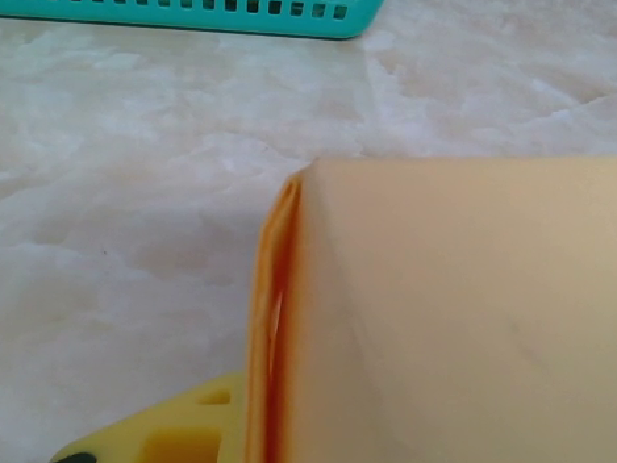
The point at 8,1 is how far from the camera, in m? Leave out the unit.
0.233

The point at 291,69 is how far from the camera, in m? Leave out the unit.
0.247

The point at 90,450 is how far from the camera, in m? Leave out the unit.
0.063

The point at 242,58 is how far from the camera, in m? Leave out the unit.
0.248

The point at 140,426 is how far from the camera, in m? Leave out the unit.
0.070

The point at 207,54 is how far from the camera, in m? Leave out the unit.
0.246

